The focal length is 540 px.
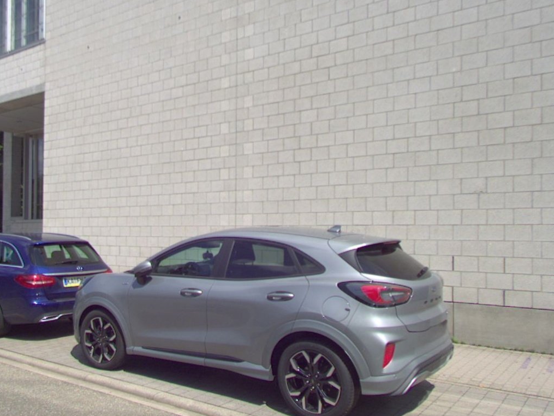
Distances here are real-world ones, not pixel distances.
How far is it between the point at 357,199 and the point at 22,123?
1161 cm

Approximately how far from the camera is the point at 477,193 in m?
7.56

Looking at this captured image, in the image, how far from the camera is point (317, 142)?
8.73m

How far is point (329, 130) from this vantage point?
861cm

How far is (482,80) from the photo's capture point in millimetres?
7590

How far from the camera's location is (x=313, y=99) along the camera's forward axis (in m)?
8.77

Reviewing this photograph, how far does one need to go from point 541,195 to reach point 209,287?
4451mm

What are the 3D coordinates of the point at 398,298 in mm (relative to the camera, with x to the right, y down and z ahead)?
(918, 680, 4401)

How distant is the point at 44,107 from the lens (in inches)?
546

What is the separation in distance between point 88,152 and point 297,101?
516 centimetres

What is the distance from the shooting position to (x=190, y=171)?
10.0 metres

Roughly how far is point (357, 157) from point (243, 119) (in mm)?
2199

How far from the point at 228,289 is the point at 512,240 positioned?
410cm

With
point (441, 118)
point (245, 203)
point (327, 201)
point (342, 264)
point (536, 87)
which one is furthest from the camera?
point (245, 203)

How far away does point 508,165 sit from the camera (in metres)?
7.36

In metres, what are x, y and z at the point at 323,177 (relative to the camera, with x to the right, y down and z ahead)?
(0.68, -0.45, 8.63)

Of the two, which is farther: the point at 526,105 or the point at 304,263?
the point at 526,105

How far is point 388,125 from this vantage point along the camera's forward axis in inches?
322

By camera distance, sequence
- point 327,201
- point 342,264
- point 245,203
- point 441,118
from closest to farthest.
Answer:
point 342,264
point 441,118
point 327,201
point 245,203

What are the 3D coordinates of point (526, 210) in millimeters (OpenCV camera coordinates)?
(3015, 37, 7250)

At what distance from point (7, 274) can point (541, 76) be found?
23.9 feet

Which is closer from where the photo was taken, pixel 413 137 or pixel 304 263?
pixel 304 263
